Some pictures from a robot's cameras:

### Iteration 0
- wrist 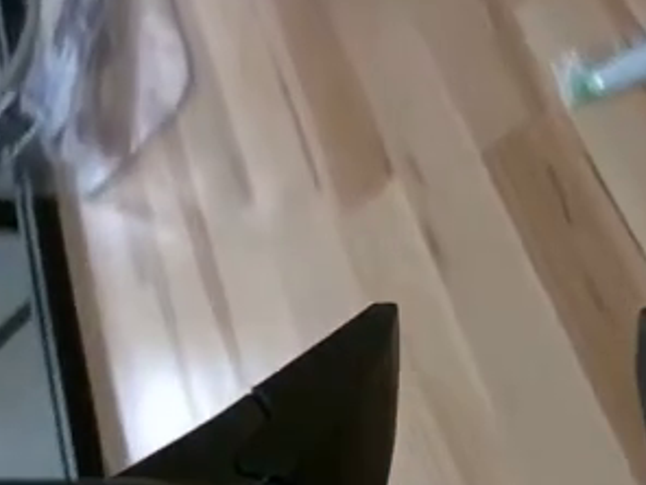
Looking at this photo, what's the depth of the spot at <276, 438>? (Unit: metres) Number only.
0.068
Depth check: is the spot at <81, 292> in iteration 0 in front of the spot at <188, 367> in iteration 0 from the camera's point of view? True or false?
false

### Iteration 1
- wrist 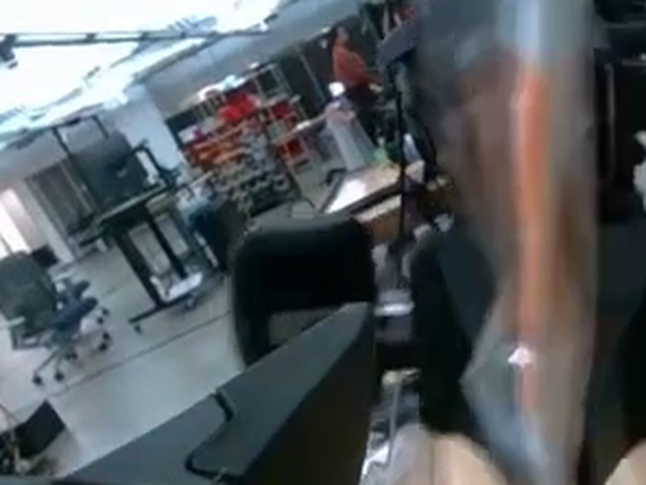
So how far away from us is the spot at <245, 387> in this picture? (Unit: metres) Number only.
0.080
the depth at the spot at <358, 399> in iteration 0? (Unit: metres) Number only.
0.083
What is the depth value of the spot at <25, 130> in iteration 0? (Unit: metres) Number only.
0.524

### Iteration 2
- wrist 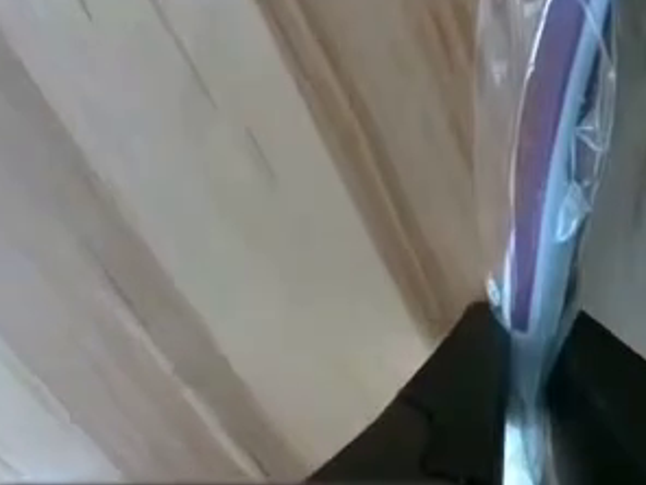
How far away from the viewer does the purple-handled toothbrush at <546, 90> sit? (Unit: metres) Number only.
0.085
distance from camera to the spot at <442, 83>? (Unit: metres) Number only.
0.092
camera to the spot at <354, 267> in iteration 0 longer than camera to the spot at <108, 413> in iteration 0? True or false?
false

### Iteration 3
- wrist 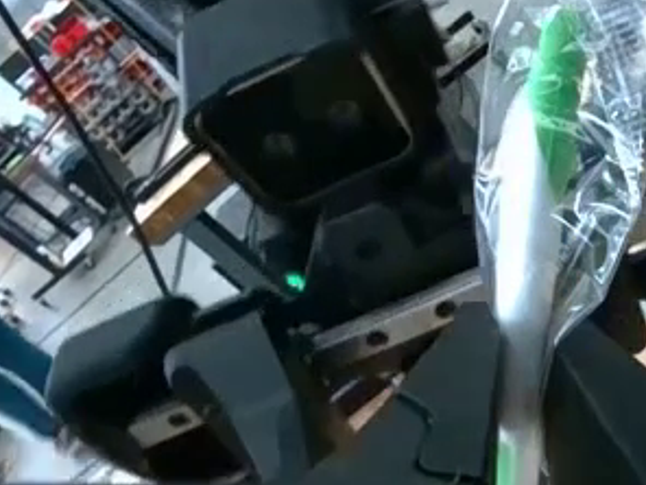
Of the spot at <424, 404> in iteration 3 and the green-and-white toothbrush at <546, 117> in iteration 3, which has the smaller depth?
spot at <424, 404> in iteration 3
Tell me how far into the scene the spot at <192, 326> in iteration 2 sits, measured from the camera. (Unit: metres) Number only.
0.124
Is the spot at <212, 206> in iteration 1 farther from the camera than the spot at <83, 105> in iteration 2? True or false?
true
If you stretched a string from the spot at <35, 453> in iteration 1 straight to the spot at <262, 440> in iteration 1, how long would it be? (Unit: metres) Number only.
4.827
